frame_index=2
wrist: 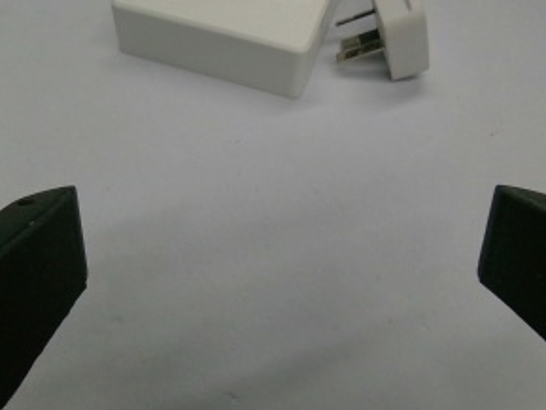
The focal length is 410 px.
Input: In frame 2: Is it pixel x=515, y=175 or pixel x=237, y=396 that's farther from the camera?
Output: Pixel x=515, y=175
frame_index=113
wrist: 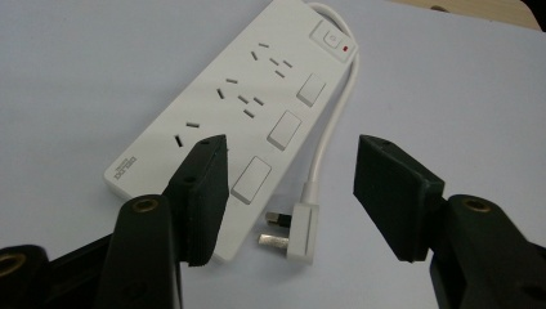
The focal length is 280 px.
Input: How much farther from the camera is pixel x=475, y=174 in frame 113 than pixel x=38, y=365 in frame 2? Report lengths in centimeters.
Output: 16.7 centimetres
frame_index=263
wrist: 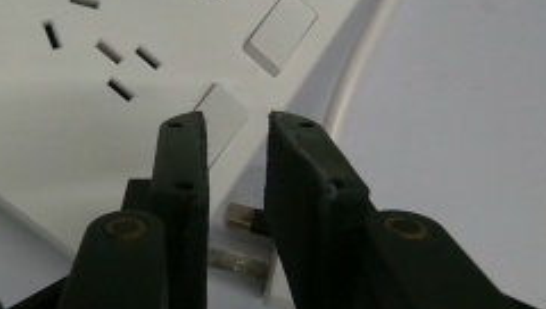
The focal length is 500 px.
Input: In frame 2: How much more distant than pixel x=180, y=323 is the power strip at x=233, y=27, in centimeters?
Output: 3.8 centimetres
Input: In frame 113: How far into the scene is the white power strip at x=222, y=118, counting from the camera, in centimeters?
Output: 18.2 centimetres
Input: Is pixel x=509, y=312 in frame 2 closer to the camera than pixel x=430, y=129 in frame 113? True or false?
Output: True
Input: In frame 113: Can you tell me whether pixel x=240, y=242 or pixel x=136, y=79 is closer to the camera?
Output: Pixel x=240, y=242
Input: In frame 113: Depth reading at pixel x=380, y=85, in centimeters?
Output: 27.5 centimetres
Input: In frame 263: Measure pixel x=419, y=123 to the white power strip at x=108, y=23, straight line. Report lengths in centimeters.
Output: 13.5 centimetres
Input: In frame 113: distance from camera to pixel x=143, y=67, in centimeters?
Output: 20.1 centimetres
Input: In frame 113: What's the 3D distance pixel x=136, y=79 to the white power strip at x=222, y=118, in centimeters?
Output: 7.2 centimetres
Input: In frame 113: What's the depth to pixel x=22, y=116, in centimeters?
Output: 16.7 centimetres
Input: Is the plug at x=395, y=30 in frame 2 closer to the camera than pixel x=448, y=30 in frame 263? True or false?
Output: True
